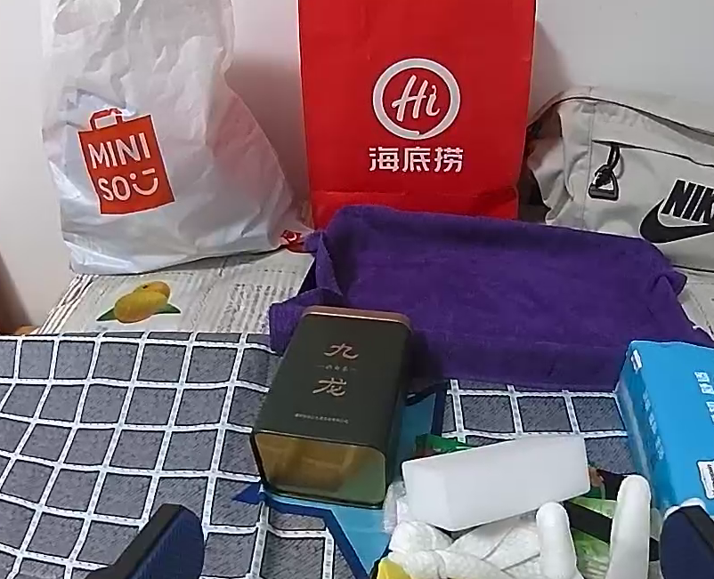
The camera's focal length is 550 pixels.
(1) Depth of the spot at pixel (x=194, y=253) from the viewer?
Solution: 53.9 cm
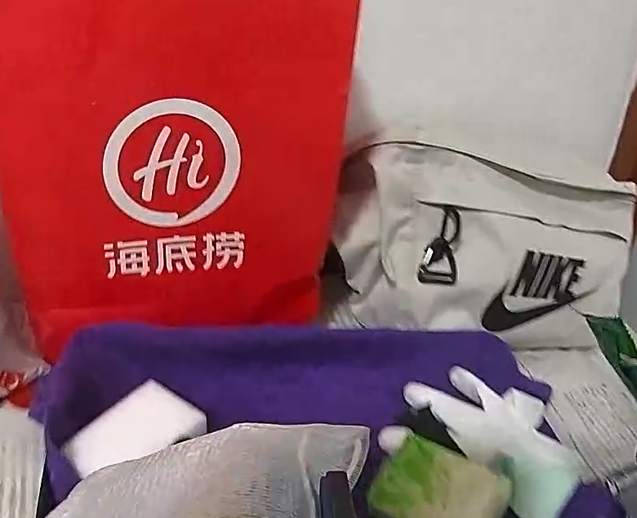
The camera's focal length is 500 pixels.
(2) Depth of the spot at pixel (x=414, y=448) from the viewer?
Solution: 28.2 cm
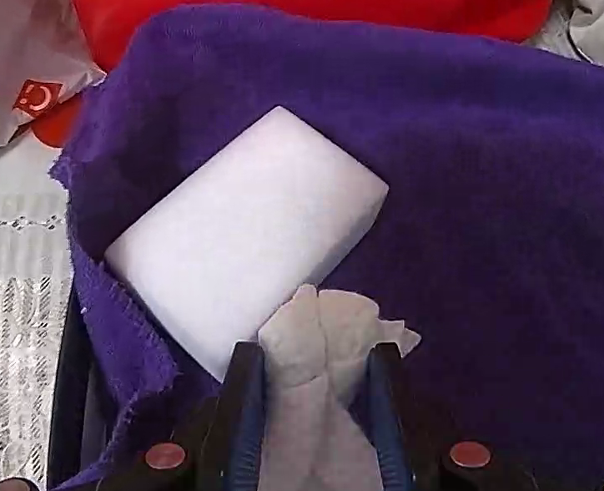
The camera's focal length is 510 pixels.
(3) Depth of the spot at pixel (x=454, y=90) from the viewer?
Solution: 21.0 cm
